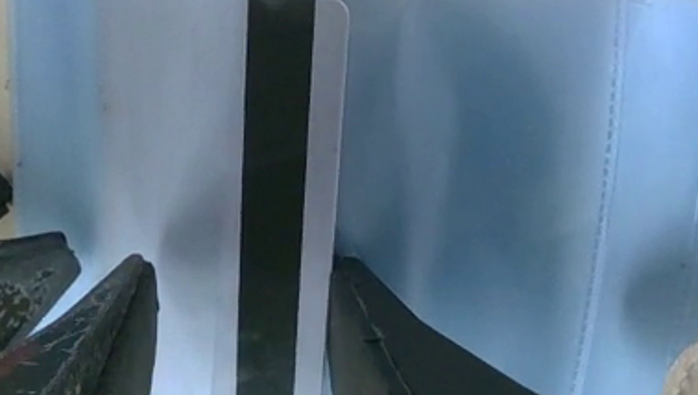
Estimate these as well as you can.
Looking through the camera, point (510, 152) is about 13.5 cm away.
Of the two, point (15, 176) and point (34, 357), the farther is point (15, 176).
In the comparison between point (628, 11) and point (102, 270), the closer to the camera is point (628, 11).
